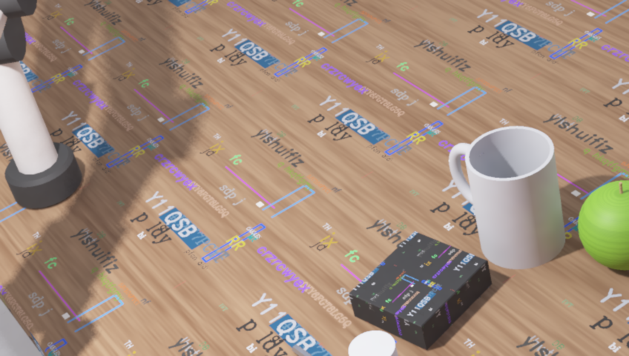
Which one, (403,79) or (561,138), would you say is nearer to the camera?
(561,138)

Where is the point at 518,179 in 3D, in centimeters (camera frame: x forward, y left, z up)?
(102.9, -15.9, -0.1)

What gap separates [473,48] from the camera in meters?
1.360

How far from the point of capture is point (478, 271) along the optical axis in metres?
1.056

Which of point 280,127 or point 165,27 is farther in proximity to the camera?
point 165,27

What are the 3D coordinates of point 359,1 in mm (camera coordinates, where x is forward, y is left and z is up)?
(1487, -51, 199)

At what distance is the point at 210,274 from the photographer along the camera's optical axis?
3.825 feet

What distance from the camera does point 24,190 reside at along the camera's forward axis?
4.209 ft

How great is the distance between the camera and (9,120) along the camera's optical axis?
124.9 centimetres

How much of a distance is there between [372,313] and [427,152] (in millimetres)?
231

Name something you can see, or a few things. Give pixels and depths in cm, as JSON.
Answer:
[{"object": "mug", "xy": [513, 204], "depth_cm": 104.4}]

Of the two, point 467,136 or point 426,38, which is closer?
point 467,136

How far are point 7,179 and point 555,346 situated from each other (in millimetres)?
578

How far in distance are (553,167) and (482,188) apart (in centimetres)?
5.9

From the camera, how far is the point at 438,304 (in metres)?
1.034

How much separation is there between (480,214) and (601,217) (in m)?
0.101

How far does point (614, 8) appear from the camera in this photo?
1363mm

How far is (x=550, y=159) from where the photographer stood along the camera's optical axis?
40.92 inches
